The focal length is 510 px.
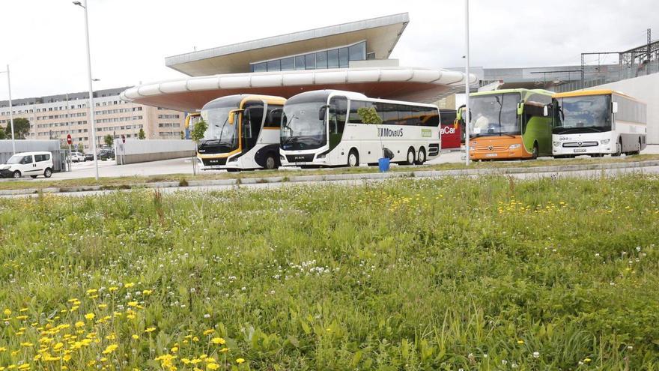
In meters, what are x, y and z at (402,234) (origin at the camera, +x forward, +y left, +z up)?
(5.94, -0.85, -0.57)

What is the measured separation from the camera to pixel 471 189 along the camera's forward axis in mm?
9414

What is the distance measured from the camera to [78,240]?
6395 mm

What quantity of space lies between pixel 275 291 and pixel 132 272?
1.71 metres

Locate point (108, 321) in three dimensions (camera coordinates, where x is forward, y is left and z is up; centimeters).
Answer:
(372, 161, -99)

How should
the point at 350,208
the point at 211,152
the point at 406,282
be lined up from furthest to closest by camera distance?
the point at 211,152 → the point at 350,208 → the point at 406,282

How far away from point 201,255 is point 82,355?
8.58 ft

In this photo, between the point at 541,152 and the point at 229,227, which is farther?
the point at 541,152

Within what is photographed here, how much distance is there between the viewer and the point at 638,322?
10.8 ft

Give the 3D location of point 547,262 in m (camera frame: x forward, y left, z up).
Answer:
(4.88, -2.08, -0.74)

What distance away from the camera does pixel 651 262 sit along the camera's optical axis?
187 inches

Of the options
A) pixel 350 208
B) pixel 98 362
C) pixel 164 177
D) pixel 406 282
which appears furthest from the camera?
pixel 164 177

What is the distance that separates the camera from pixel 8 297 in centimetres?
457

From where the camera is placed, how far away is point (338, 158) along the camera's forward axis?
22.6 metres

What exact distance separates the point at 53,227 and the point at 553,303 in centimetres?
697

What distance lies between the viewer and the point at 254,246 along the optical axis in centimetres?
586

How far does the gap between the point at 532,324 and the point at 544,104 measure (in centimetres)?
2430

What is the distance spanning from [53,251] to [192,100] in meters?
45.6

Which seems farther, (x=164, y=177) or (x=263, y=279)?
(x=164, y=177)

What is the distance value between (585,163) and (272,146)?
46.4 ft

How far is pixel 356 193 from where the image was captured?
9.65 meters

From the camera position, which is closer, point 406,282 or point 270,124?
point 406,282

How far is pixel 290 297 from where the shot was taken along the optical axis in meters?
4.21
